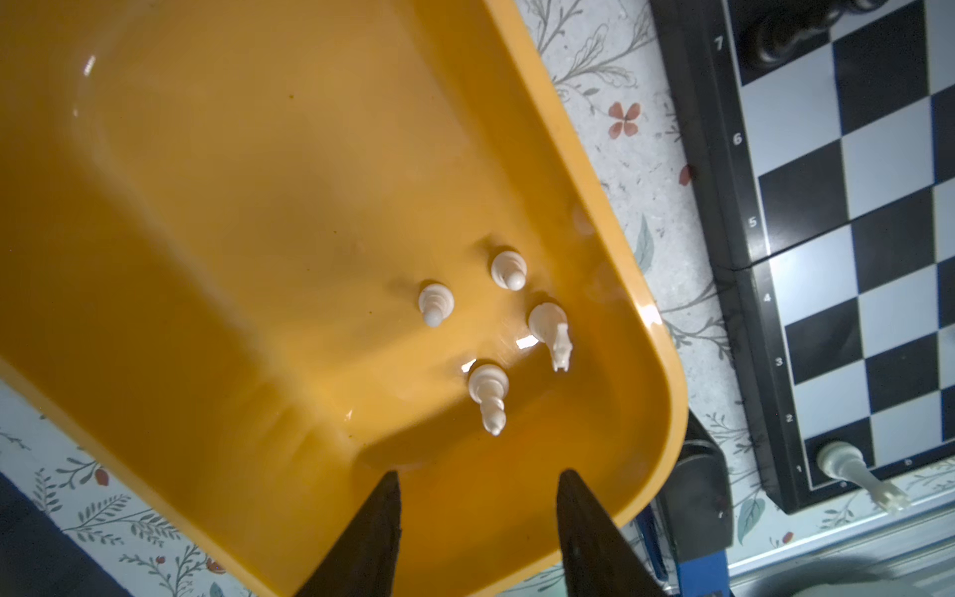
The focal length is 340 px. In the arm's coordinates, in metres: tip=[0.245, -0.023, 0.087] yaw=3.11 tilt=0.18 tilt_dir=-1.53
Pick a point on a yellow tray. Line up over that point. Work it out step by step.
Yellow tray: at (260, 162)
Spot straight below the gripper: (476, 370)
Error right in the image: about -0.089 m
Error up in the image: about 0.086 m
Image right, in the arm's axes = (cos(yaw), sin(yaw)) = (cos(3.11), sin(3.11)) = (-1.000, 0.032)
Image up, in the arm's axes = (-sin(yaw), cos(yaw)) = (-0.032, -1.000)
Move = error right * image right + error up * image up = -0.089 * (-1.000, 0.032) + 0.086 * (-0.032, -1.000) = (0.086, -0.089) m
New position = tip + move = (0.245, -0.023) + (0.086, -0.089) = (0.331, -0.112) m
Length of the move = sqrt(0.086^2 + (-0.089)^2) = 0.124 m
Lined up before the move (within 0.02 m)? 0.124 >= 0.02, so no
